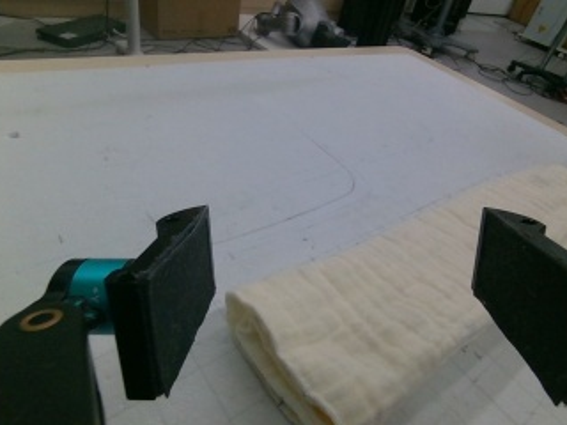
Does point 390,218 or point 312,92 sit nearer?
point 390,218

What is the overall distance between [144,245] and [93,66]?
0.226 meters

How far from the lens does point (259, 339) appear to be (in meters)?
0.151

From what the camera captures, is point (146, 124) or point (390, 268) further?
point (146, 124)

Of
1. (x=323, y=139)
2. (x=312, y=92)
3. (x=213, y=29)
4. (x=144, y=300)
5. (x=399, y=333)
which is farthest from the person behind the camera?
(x=213, y=29)

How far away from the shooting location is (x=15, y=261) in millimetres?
179

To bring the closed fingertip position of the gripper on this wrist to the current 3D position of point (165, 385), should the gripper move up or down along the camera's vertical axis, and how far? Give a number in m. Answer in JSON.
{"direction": "down", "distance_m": 0.025}

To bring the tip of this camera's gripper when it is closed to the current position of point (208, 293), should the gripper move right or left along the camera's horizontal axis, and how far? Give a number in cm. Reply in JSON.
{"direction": "left", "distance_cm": 3.5}

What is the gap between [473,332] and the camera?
16.1 cm

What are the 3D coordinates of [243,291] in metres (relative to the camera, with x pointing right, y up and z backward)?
(-0.016, -0.032, -0.156)

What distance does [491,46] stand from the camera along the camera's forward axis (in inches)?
138.72

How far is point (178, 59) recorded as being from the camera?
391 mm

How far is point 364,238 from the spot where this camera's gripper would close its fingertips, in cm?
12.4

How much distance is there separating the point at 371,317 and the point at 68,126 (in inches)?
9.23

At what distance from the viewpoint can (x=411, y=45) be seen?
3117mm

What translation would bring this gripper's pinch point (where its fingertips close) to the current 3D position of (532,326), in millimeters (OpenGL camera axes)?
(34, -16, 37)

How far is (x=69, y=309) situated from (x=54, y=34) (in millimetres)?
2239

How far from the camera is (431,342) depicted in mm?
152

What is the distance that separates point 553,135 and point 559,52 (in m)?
3.947

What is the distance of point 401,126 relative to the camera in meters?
0.365

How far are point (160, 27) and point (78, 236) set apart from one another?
227.8 cm

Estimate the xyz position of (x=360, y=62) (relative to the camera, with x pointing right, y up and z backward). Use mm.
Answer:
(100, 194, -492)

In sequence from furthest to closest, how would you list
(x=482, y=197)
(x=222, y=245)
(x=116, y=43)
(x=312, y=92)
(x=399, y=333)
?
(x=116, y=43) → (x=312, y=92) → (x=482, y=197) → (x=222, y=245) → (x=399, y=333)

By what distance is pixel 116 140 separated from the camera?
0.865 feet

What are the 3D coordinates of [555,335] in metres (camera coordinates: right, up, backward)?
(0.051, -0.023, -0.069)

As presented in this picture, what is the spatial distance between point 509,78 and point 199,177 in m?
3.478

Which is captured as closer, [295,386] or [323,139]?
[295,386]
